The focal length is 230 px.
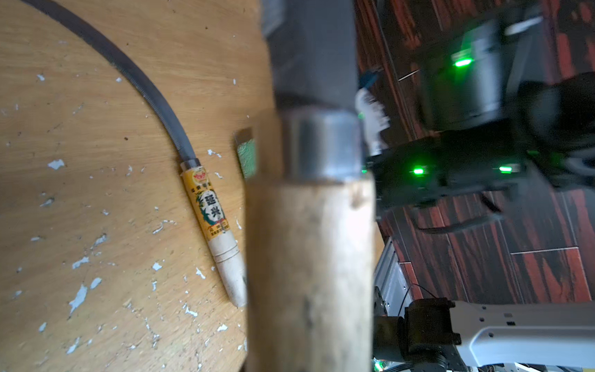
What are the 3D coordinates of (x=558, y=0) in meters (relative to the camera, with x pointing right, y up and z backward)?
(0.474, 0.316, -0.409)

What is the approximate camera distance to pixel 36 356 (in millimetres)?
131

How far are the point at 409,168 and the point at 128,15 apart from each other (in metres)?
0.288

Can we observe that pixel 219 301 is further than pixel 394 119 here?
No

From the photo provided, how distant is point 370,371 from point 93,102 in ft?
0.775

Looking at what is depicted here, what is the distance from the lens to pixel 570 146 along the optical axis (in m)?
0.139

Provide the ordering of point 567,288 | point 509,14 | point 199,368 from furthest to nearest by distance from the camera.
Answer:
point 567,288 > point 509,14 > point 199,368

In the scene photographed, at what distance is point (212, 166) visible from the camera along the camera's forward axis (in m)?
0.250

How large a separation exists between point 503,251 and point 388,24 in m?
0.570

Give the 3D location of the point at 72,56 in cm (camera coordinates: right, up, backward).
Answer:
(-16.7, 9.0, -17.6)

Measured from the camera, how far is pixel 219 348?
7.2 centimetres

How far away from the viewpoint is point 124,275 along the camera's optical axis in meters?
0.169

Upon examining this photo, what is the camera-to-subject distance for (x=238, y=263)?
221mm

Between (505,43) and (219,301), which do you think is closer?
(505,43)

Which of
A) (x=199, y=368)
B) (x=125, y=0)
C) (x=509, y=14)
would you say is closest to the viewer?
(x=199, y=368)

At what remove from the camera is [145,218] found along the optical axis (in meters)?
0.189

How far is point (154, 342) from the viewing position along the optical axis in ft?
0.570

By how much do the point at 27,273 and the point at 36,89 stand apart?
0.360ft

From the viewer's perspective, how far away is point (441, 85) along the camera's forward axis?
171 millimetres

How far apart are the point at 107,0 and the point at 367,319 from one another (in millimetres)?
298

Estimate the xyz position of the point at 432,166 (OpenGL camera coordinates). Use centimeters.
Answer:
(11.6, 1.5, -19.6)

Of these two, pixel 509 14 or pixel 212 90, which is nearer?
pixel 509 14

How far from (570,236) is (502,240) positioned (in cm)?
11.3
